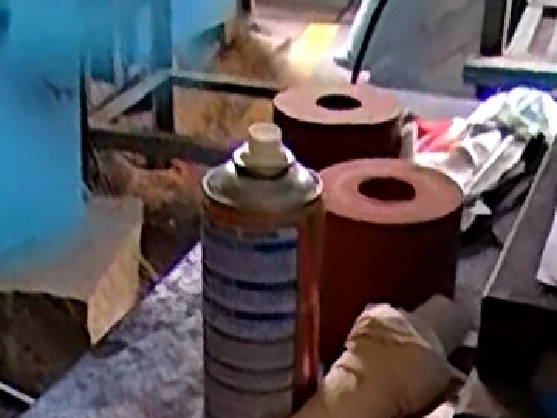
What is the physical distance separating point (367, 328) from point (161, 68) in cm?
170.9

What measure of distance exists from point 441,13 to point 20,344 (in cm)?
100.3

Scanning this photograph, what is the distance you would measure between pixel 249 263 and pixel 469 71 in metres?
1.30

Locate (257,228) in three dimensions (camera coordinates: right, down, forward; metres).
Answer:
(-0.011, 0.010, 0.574)

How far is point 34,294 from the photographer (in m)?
1.69

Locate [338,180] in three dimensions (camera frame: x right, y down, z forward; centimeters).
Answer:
(3.9, -1.9, 72.6)

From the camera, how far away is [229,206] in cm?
57.1

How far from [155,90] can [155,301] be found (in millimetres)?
1557

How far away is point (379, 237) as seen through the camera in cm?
65.8

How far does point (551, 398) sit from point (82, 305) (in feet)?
4.50

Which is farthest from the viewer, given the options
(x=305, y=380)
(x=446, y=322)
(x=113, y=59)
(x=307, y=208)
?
(x=113, y=59)

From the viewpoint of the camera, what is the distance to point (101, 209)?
175.9 centimetres

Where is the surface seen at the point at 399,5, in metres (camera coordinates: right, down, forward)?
(0.218, -0.365, 2.006)

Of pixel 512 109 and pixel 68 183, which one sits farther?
pixel 68 183

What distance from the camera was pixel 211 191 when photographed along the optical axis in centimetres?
57.2

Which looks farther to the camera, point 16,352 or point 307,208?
point 16,352

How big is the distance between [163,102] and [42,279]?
725mm

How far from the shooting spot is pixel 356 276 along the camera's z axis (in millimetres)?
653

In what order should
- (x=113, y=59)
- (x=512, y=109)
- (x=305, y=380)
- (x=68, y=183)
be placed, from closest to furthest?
1. (x=305, y=380)
2. (x=512, y=109)
3. (x=68, y=183)
4. (x=113, y=59)

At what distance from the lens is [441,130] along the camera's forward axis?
1025 millimetres

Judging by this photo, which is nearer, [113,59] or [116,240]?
[116,240]

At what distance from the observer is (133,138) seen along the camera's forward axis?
8.010 feet

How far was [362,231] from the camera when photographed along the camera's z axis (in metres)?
0.64
